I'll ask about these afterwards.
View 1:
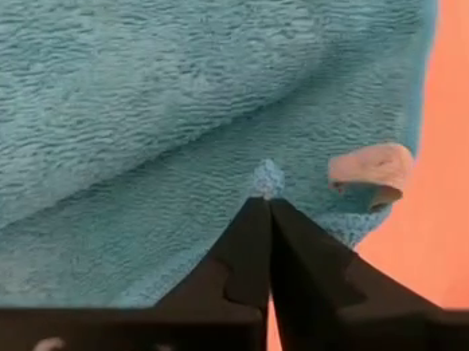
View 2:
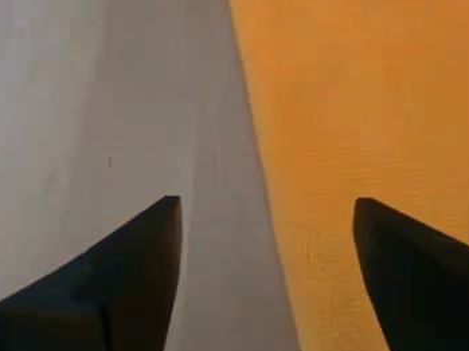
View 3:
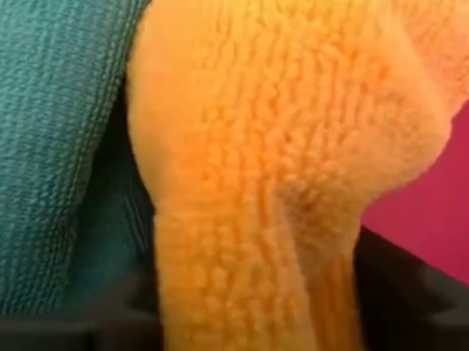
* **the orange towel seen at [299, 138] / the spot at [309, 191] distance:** 0.8 cm
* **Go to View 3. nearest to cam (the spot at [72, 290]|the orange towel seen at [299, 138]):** the orange towel seen at [299, 138]
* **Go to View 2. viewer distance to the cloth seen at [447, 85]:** 16.6 cm
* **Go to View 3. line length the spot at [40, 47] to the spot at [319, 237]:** 6.0 cm
